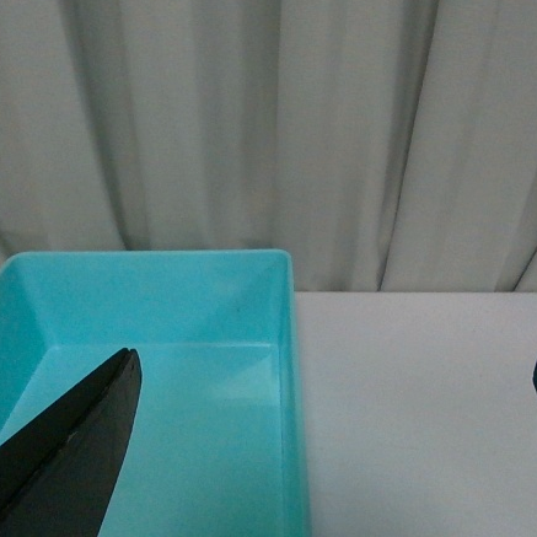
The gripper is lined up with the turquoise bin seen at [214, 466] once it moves 6 centimeters to the left and 25 centimeters down.
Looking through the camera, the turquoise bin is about 36 centimeters away.
